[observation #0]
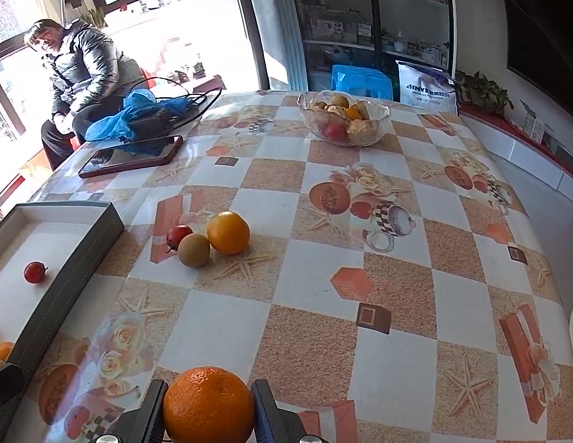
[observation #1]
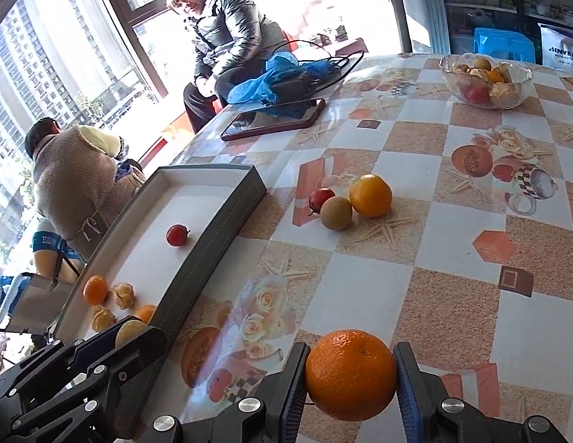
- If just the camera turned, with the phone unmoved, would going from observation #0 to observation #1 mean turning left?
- yes
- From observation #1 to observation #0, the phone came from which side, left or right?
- right
